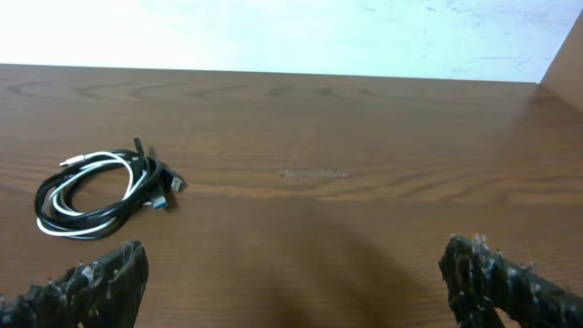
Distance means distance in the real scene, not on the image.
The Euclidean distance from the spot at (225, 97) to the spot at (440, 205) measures 367 millimetres.
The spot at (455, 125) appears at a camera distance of 471 millimetres.
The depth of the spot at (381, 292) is 251 millimetres.
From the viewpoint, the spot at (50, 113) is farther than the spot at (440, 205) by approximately 109 millimetres.
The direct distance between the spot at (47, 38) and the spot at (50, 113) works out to 208 millimetres.
